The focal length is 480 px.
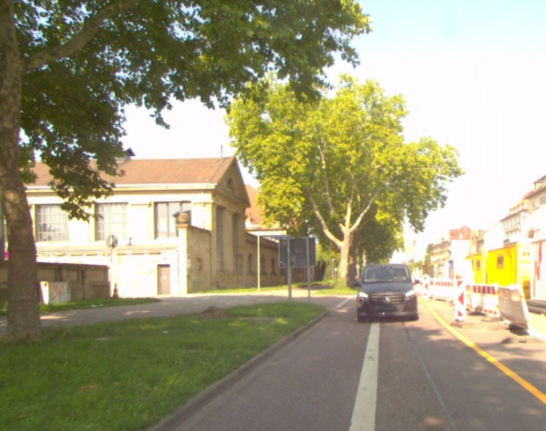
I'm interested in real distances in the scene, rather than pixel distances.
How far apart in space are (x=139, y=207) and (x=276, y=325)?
27161 millimetres

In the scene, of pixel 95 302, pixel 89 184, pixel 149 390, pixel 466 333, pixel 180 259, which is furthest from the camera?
pixel 180 259

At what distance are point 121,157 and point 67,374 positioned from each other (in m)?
6.78

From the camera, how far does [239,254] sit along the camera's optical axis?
44.8m

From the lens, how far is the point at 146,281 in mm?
33725

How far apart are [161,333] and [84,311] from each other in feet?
23.9

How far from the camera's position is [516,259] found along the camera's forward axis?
784 inches

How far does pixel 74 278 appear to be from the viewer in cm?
2185

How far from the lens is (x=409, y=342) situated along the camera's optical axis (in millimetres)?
10302

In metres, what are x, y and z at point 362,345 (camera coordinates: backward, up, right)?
(-10.46, -2.95, 2.08)

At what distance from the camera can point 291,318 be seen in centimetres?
1540

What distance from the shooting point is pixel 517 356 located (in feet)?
25.8

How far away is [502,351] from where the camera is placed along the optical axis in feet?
28.1

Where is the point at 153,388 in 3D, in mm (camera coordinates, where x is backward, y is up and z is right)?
(-6343, -2223, -1447)

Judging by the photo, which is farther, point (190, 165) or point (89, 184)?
point (190, 165)

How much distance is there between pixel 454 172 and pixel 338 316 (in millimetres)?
27781

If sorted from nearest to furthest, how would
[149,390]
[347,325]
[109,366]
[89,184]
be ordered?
[149,390], [109,366], [89,184], [347,325]

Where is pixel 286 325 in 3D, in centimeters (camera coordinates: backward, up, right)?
(-1368, -315, 50)

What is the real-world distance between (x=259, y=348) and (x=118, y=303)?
13224mm

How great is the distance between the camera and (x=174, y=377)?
723cm

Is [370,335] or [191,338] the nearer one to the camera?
[191,338]

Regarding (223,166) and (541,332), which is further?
(223,166)

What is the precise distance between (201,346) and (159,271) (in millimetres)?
24536
